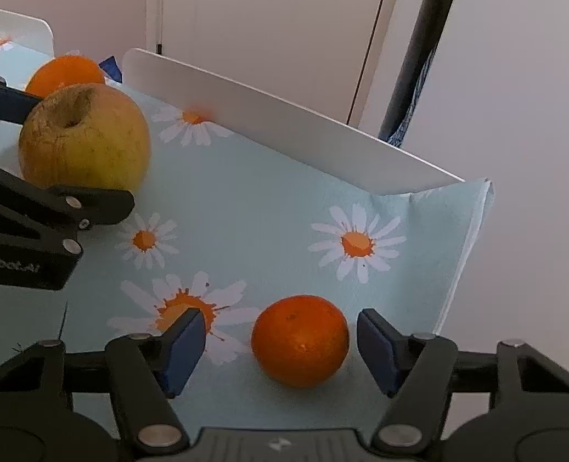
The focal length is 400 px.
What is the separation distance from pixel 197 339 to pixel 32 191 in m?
0.08

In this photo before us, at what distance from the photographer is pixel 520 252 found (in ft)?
1.00

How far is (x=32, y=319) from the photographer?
162mm

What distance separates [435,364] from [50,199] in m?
0.13

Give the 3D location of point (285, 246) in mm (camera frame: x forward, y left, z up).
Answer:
(216, 0, -8)

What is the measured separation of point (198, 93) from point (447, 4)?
0.610ft

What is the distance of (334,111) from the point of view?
121.9 centimetres

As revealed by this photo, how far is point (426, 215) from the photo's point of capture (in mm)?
208

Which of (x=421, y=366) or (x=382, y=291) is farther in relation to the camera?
(x=382, y=291)

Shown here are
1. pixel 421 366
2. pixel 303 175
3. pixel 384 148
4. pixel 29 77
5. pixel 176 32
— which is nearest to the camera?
pixel 421 366

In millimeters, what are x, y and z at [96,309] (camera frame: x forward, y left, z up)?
(174, 87, -37)

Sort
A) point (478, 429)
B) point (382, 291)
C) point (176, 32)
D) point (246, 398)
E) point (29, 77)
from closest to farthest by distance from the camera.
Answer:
point (478, 429) < point (246, 398) < point (382, 291) < point (29, 77) < point (176, 32)

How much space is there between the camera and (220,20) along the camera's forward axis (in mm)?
1190

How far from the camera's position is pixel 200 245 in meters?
0.21

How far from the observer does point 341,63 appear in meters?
1.10

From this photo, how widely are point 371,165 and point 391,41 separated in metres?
0.10

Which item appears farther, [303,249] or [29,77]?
[29,77]

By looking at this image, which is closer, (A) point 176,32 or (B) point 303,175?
(B) point 303,175

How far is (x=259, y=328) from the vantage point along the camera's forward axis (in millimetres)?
159

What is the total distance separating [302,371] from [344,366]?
0.03 metres

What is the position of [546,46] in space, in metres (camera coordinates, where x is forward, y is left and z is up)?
(0.204, -0.169, 0.117)

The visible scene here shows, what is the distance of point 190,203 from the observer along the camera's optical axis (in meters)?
0.23

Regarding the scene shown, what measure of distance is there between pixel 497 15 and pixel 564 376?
0.23m
